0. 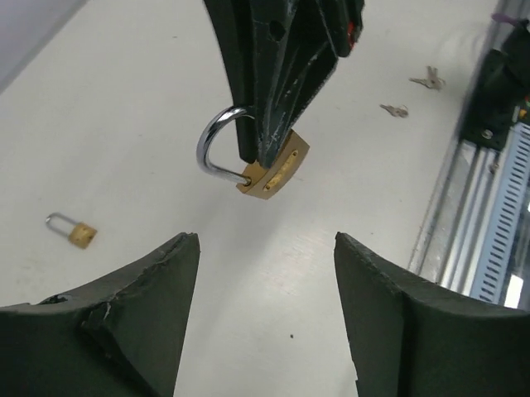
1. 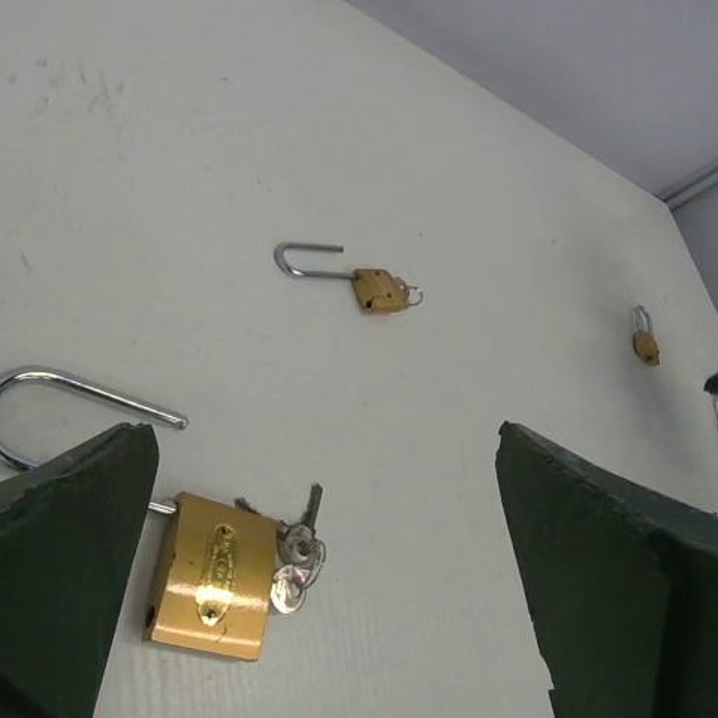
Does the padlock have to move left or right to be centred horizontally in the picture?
right
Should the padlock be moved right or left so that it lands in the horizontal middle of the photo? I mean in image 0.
right
